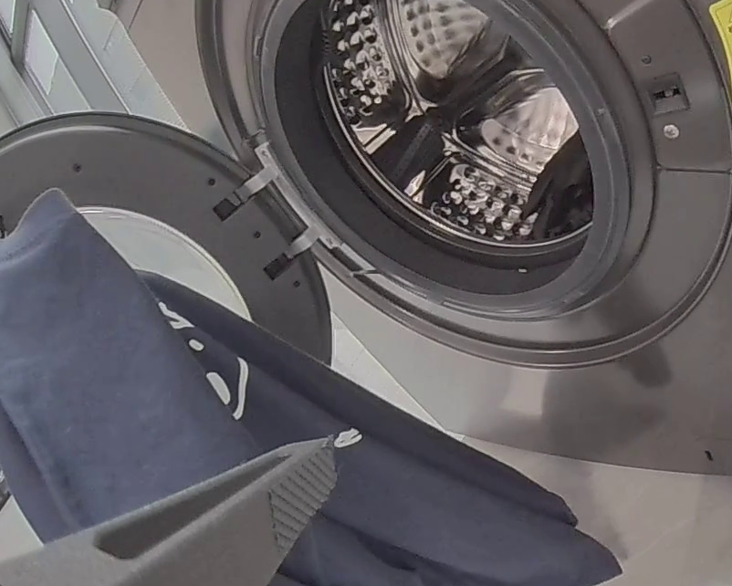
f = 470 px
(1) What depth would a depth sensor at the camera report for the spot at column 308, row 121?
Solution: 17 inches
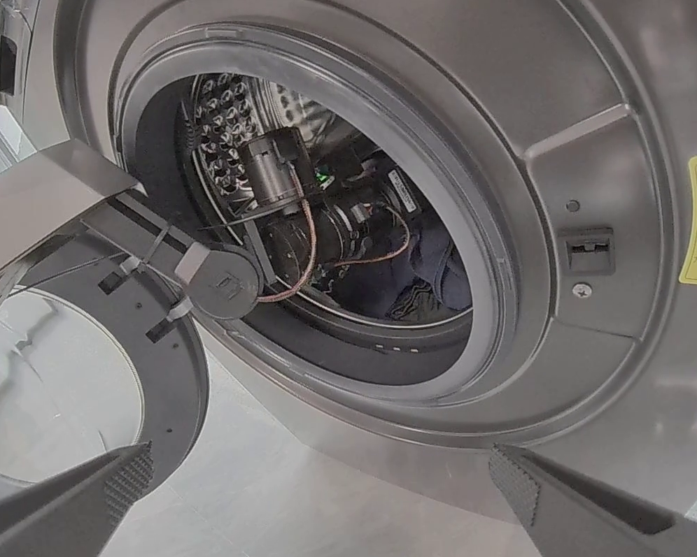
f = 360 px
(2) What depth would a depth sensor at the camera report for the spot at column 181, row 179?
Solution: 12 inches
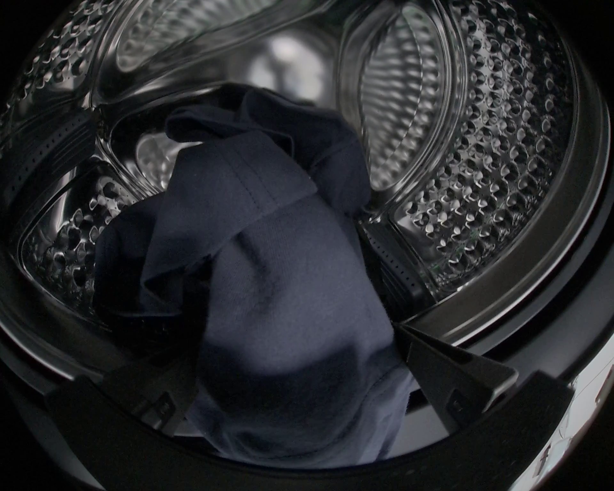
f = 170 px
(3) What depth would a depth sensor at the camera report for the spot at column 327, row 104?
Solution: 5 inches
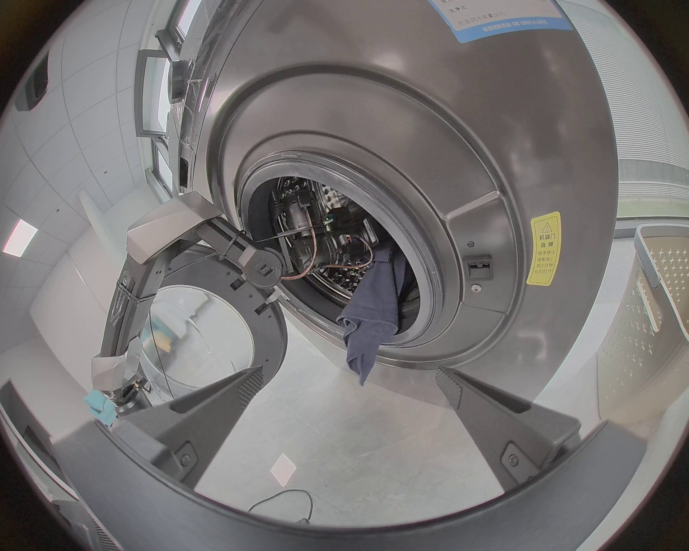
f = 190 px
(4) What depth would a depth sensor at the camera report for the spot at column 440, row 277?
Solution: 6 inches
